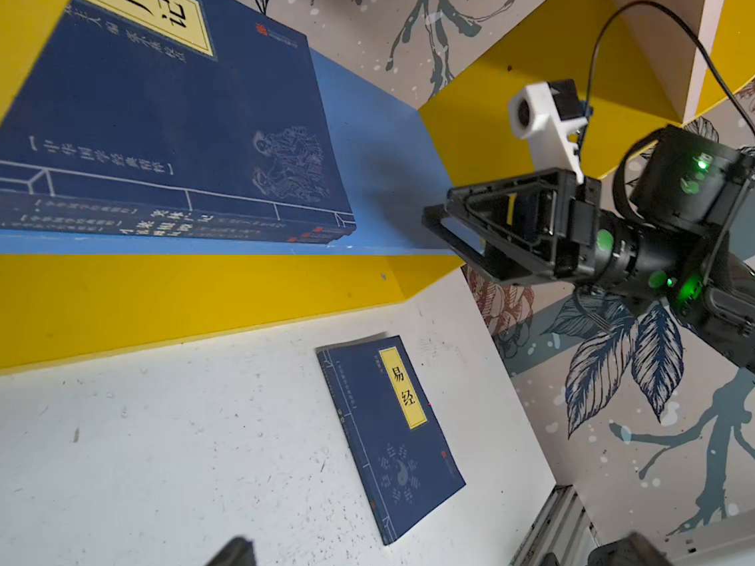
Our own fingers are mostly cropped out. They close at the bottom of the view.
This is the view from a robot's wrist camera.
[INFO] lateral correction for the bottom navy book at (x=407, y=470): Left
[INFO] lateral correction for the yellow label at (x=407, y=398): Left
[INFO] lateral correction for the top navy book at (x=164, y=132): Left
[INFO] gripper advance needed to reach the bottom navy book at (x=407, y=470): 0.288 m
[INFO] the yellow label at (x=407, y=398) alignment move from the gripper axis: 0.026 m to the left, then 0.247 m down
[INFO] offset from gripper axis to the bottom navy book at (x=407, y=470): 0.024 m to the left, then 0.277 m down
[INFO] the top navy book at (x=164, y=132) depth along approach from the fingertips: 0.147 m
